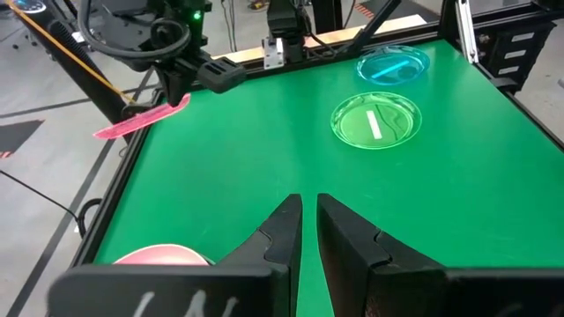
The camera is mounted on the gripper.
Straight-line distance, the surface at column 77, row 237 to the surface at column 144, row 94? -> 63.9 inches.
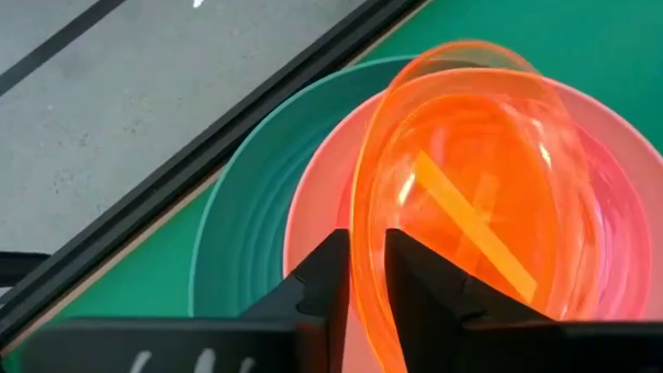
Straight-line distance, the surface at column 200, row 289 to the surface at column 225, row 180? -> 2.3 inches.
